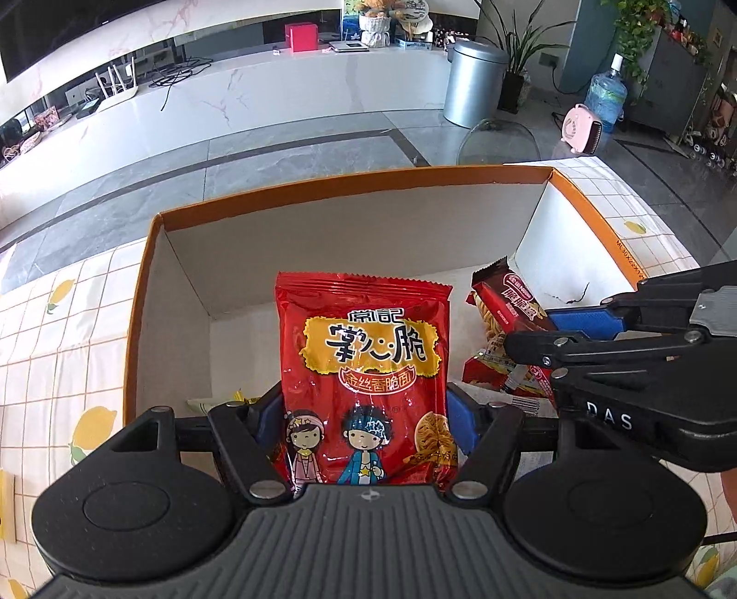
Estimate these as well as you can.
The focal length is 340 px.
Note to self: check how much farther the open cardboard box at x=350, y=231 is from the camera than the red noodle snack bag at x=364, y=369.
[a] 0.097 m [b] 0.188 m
a
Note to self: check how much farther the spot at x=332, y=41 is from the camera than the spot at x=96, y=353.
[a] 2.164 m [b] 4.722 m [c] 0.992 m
c
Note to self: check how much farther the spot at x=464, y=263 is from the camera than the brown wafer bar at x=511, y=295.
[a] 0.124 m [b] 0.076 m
a
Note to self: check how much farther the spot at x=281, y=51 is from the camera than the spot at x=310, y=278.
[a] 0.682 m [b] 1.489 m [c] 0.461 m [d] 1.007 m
d
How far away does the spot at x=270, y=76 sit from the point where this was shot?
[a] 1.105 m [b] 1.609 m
a
